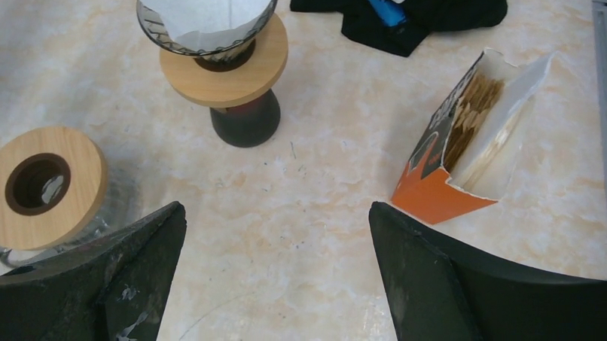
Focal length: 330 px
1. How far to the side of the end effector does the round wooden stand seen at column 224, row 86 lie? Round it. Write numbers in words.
left by two inches
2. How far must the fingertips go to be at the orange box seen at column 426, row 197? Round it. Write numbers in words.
nine inches
